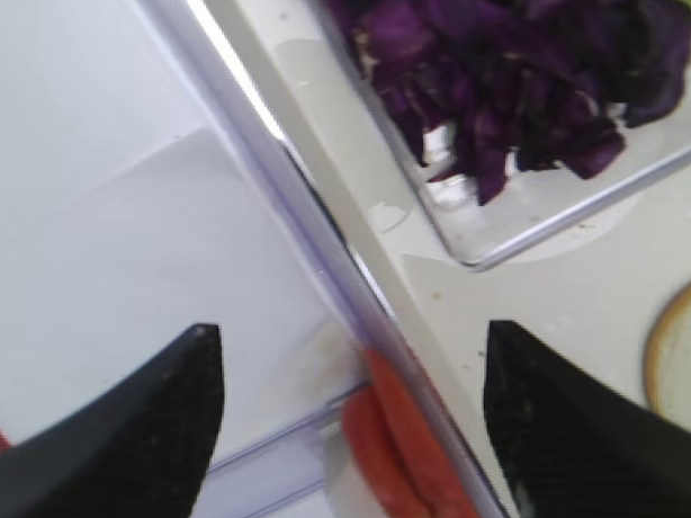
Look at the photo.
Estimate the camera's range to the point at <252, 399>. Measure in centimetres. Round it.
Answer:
~24cm
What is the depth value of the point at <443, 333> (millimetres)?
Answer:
~234mm
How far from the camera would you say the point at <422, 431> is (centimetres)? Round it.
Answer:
~18cm
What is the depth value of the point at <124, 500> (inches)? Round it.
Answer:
~3in
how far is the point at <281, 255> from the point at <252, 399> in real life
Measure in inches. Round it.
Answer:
~3in
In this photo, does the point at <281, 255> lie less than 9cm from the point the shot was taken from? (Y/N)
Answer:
N
